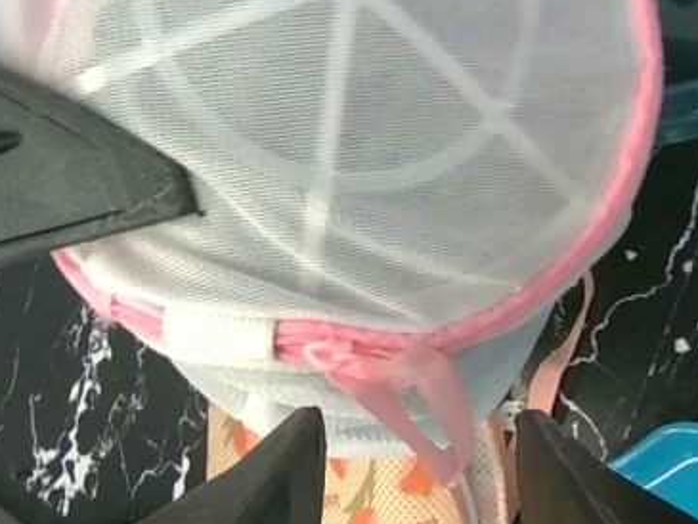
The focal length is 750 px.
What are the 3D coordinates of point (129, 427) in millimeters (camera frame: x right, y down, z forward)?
(-146, 111, 507)

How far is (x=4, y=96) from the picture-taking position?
0.160 m

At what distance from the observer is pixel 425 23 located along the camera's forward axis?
6.50 inches

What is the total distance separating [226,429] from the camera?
429 millimetres

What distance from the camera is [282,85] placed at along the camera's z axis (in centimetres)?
16.2

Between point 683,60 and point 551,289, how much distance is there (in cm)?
22.6

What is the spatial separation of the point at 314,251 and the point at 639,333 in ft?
0.752

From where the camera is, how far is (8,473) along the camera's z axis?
567 millimetres

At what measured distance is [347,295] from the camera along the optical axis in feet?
0.544

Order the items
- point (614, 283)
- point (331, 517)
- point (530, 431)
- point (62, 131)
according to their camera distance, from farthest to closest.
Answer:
1. point (331, 517)
2. point (614, 283)
3. point (62, 131)
4. point (530, 431)

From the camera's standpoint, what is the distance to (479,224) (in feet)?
0.554

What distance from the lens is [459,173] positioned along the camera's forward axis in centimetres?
16.6

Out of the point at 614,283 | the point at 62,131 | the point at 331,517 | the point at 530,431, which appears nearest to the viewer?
the point at 530,431

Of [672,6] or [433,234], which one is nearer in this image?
[433,234]

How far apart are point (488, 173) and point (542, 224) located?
0.018 metres

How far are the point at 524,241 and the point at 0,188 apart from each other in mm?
113

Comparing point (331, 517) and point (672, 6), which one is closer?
point (672, 6)

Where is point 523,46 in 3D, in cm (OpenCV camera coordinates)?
(3.9, -4.8, 17.0)

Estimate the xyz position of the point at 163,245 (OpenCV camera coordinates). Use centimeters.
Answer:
(-4.0, -0.3, 16.8)

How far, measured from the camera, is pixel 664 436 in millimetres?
306

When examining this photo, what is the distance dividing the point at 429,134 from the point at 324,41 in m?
0.029

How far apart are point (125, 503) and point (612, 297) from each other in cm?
34.6
